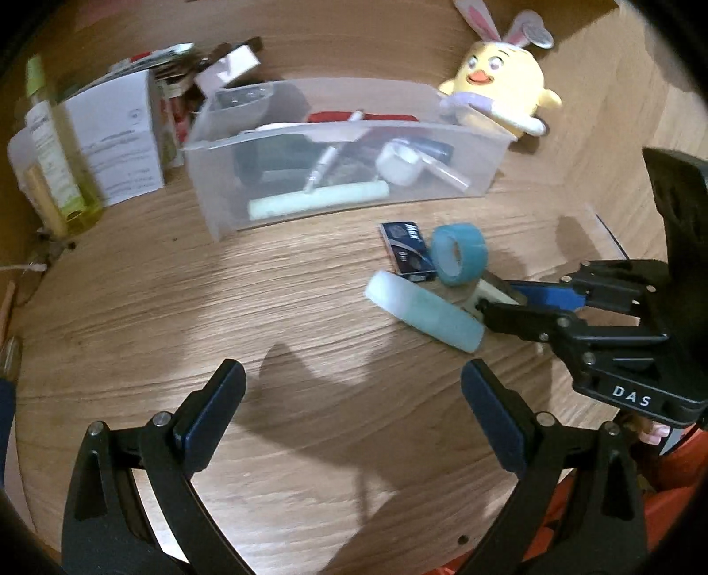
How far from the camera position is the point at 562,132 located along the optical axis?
0.29m

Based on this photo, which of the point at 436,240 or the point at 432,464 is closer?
the point at 432,464

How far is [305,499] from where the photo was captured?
9.4 cm

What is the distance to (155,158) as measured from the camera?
0.632ft

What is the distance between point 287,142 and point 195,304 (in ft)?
0.37

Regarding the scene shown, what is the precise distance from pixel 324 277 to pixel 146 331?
0.401 feet

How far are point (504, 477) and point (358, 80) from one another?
0.37m

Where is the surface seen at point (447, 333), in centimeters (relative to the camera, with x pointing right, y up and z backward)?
(5.0, -2.5, -13.9)

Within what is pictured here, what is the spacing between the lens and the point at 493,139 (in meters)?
0.18

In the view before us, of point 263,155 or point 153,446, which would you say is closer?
point 153,446

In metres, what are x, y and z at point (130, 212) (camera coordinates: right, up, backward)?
(-0.223, 0.074, -0.197)

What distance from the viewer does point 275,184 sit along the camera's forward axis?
0.17m

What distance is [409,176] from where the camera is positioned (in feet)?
0.65

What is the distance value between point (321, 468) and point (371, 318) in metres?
0.09

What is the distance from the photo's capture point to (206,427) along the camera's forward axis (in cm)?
6.9

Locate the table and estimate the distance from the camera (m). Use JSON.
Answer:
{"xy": [176, 309], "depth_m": 0.145}

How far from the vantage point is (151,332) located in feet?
0.44

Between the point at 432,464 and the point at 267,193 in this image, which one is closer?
the point at 432,464
